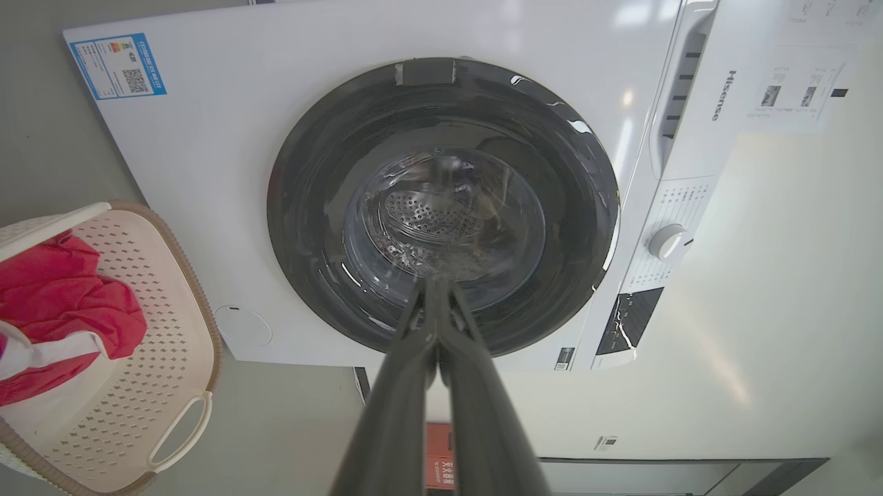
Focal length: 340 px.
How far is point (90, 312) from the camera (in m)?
0.353
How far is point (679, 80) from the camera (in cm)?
38.7
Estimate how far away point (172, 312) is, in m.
0.464
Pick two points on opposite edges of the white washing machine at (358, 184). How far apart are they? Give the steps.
Real size: about 82.7 cm
Edge pixels: (139, 184), (712, 184)
Size in pixels = 712 - 139 = 573 px
